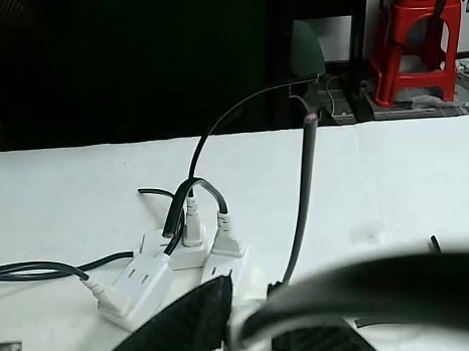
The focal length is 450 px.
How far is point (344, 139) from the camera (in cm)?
46.2
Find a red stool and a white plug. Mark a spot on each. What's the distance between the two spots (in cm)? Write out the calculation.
Red stool: at (408, 10), depth ≈ 134.7 cm
White plug: at (135, 299), depth ≈ 29.0 cm
Difference in the image plane ≈ 83.1 cm
Depth difference = 134.7 − 29.0 = 105.7 cm
Distance = √(difference in the image plane² + depth difference²) = √(83.1² + 105.7²) = 134.5 cm
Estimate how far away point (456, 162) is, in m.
0.422
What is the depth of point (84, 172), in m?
0.445
